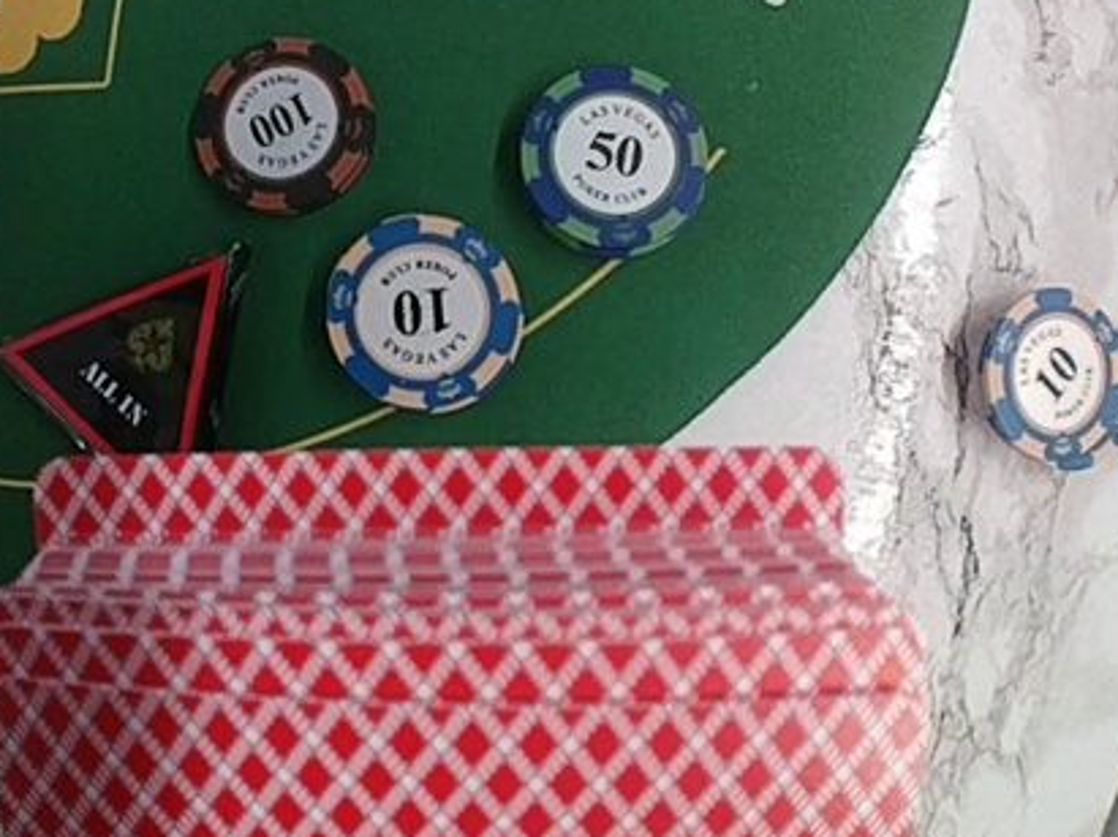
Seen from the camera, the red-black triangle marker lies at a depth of 197 mm.
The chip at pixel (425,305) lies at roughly 187 mm from the camera.
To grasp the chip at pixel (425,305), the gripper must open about 40 mm.
